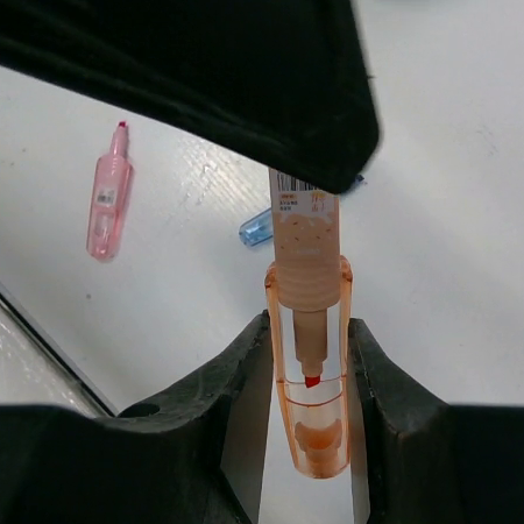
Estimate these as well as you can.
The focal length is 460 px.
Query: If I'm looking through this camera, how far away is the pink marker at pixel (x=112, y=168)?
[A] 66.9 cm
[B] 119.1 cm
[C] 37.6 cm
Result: [C]
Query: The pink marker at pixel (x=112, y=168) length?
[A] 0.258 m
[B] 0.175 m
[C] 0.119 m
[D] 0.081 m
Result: [C]
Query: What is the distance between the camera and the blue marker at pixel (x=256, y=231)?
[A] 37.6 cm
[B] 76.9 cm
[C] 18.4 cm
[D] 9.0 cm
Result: [A]
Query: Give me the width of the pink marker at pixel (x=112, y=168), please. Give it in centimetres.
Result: 2.6 cm
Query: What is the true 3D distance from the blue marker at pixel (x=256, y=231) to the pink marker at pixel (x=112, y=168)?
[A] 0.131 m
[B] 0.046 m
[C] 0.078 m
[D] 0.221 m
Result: [A]
